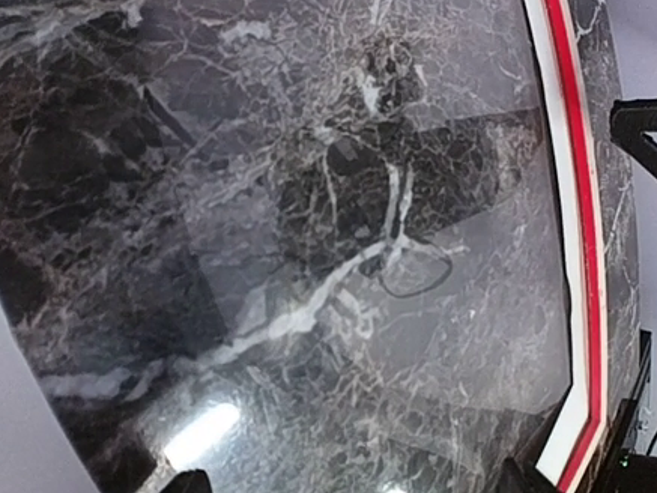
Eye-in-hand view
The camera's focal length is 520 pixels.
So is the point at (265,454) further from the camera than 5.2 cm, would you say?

Yes.

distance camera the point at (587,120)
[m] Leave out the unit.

0.283

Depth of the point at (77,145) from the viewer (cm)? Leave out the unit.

9.0

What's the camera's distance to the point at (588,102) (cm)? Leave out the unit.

32.8

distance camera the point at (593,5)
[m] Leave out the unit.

0.360

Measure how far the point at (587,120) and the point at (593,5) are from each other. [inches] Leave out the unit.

6.3

